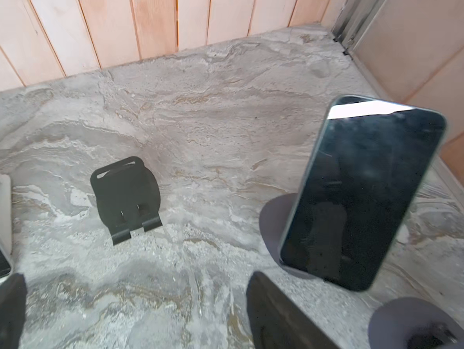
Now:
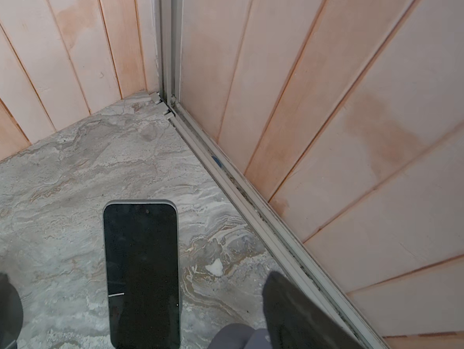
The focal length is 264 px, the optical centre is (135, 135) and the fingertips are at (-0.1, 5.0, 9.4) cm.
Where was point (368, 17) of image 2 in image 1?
out of view
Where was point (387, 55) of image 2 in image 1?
out of view
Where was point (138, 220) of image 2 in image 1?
[380, 126]
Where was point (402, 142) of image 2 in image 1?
out of view
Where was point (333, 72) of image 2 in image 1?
out of view
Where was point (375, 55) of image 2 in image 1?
out of view
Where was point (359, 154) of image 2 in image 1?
out of view
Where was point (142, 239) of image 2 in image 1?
[376, 149]
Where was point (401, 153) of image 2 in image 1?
out of view
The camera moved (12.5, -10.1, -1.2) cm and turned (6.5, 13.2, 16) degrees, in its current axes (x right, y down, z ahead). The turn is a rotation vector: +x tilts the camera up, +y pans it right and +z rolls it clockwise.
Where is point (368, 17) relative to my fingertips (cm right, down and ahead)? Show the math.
In image 1: out of view, so can't triangulate
Depth ≈ 19.3 cm
Right of the camera ≈ 17.2 cm
Down from the camera ≈ -8.1 cm
From the fingertips = (right, down, depth) − fingertips = (17.2, -8.1, 19.3) − (-0.1, 5.0, 9.4) = (17.3, -13.1, 9.9) cm
Between the fingers? no
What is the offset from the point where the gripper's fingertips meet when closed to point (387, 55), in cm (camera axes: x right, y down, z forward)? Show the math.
In image 1: out of view, so can't triangulate
Depth ≈ 19.3 cm
Right of the camera ≈ 18.6 cm
Down from the camera ≈ -5.5 cm
From the fingertips = (right, down, depth) − fingertips = (18.6, -5.5, 19.3) − (-0.1, 5.0, 9.4) = (18.7, -10.5, 9.9) cm
Between the fingers? no
